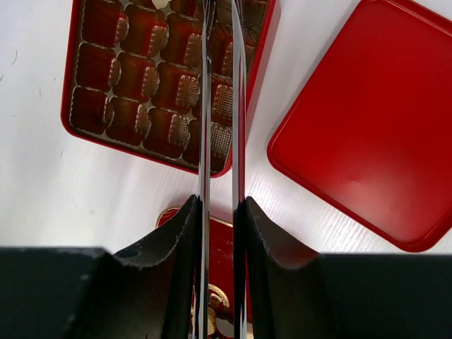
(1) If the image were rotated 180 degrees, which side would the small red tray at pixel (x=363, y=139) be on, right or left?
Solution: left
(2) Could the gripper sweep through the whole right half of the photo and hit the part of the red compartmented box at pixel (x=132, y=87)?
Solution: no
